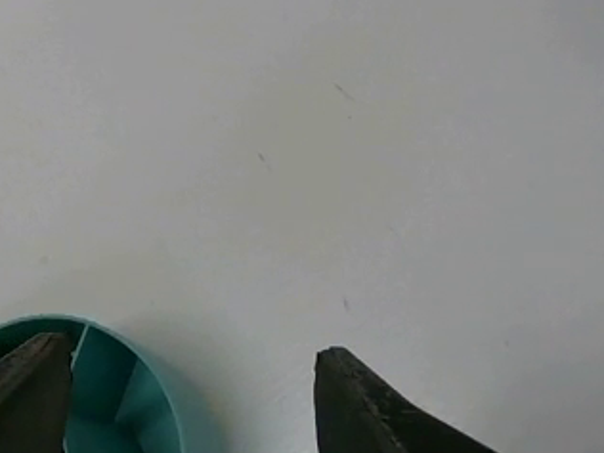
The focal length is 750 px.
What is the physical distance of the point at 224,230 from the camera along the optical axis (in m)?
0.45

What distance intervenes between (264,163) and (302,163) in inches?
0.93

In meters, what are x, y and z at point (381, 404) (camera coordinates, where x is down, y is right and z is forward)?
(0.026, 0.011, 0.108)

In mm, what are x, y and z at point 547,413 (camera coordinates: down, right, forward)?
(95, 123, 389)

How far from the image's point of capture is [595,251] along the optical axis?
0.41m

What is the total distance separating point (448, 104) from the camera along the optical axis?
457 millimetres

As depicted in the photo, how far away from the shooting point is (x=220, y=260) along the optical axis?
0.45m

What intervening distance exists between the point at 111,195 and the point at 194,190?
55mm

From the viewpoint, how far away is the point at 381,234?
0.44 metres

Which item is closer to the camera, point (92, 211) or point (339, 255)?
point (339, 255)

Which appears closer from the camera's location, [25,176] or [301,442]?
[301,442]

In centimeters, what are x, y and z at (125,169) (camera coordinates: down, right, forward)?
(-3.7, -11.5, 48.0)

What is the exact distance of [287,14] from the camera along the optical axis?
1.635 feet

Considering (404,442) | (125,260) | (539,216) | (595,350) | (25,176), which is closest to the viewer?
(404,442)

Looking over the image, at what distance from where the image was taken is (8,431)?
10.3cm

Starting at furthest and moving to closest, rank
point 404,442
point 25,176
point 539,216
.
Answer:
1. point 25,176
2. point 539,216
3. point 404,442

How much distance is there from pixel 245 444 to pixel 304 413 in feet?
0.12

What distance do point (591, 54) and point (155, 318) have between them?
29.3 centimetres

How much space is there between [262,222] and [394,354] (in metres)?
0.11

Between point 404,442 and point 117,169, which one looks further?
point 117,169

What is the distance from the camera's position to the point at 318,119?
0.47m

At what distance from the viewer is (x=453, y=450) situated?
0.301ft

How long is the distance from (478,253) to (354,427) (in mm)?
331
